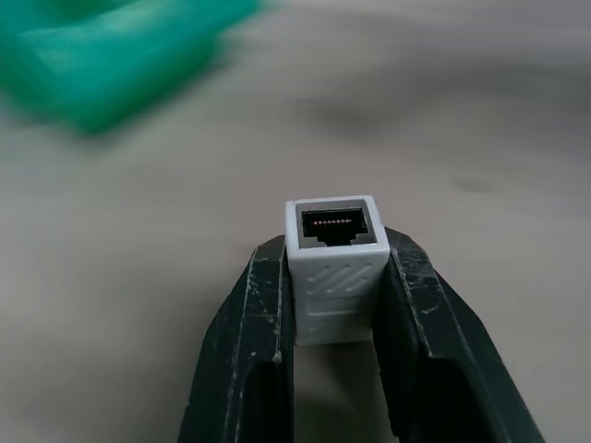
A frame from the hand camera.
Give me the range from the camera to the white coupler @ (335,269). Answer in mm. Digits only.
73

How far off is the spot at pixel (401,312) from the white coupler @ (335,269) (mm)? Digits only.
16

Please tell me whether the spot at pixel (424,305) or the spot at pixel (354,225) is farther from the camera.
spot at pixel (354,225)

Can you tell how far the spot at pixel (395,269) is from the camera (mm)? Digits only.
70

I want to know how far the spot at pixel (418,426) is from the spot at pixel (259,287). Answer in mm. Digits only.
38

The spot at pixel (354,225) and the spot at pixel (395,269): distance (mm)? Digits only.
18

Camera distance of the spot at pixel (401,312) (mm)? Digits only.
64

depth of the spot at pixel (259,287)
Answer in mm. Digits only.
69

